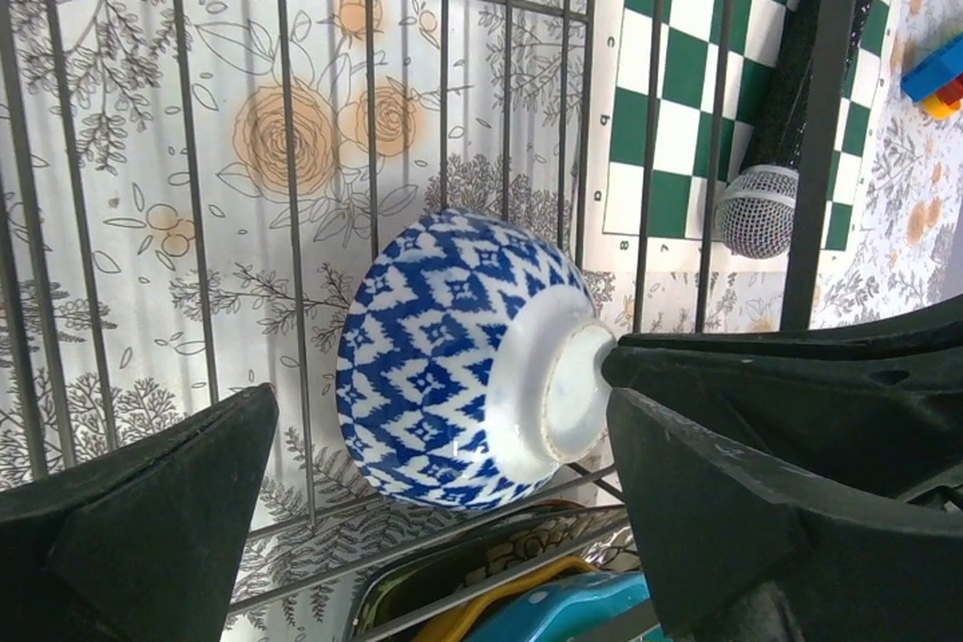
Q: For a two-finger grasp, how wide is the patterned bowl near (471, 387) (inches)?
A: Looks like 3.5 in.
